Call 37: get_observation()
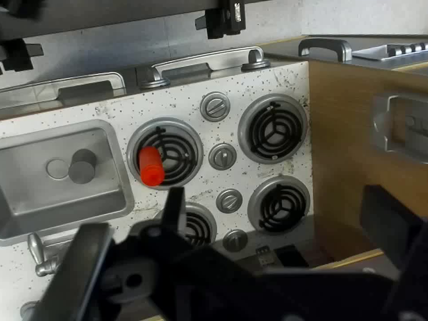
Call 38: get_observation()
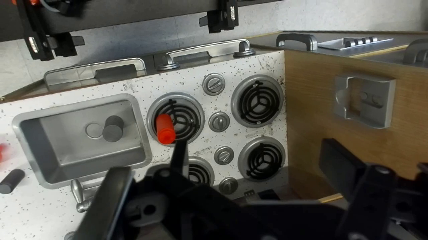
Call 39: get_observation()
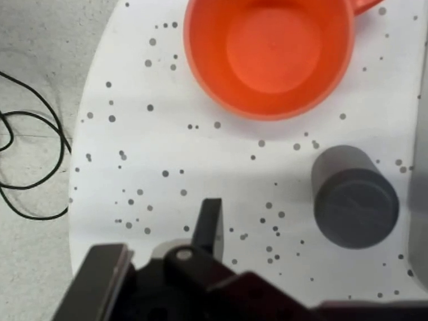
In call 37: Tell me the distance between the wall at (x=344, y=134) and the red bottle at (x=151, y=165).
0.303 m.
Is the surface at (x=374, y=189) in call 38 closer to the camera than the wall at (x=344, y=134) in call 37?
Yes.
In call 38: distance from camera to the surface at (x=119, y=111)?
0.597 m.
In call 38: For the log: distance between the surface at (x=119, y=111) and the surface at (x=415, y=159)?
0.571 m.
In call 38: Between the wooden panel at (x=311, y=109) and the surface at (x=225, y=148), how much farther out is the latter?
0.101 m.
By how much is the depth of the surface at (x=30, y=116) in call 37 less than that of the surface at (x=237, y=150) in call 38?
0.122 m.
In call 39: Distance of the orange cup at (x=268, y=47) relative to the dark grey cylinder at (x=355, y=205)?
0.083 m.
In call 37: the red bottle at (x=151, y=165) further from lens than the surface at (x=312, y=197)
No.
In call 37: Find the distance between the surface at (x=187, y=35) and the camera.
1.016 m.
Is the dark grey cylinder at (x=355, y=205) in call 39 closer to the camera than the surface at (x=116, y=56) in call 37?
Yes.
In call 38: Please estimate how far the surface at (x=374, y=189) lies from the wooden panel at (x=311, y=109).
0.455 m.
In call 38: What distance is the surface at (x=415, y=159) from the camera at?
0.323 m.
